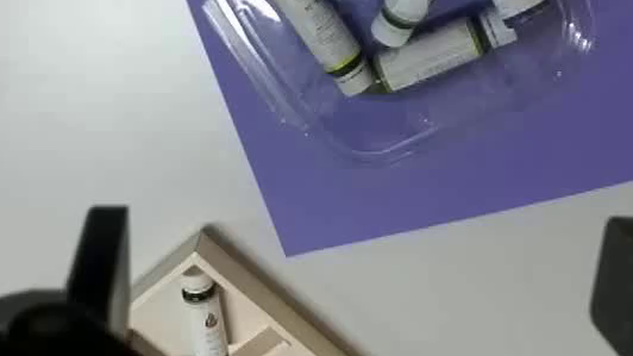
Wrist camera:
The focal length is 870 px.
camera to the purple mat seen at x=630, y=104 distance pls
Answer in inches. Answer: 20.6 inches
Estimate how far the point at x=38, y=51 lies from the purple mat seen at x=630, y=104 in the physical scene. Answer in inches. Answer: 13.7 inches
camera to the point at x=38, y=51 longer than camera to the point at x=632, y=272? Answer yes or no. Answer: yes
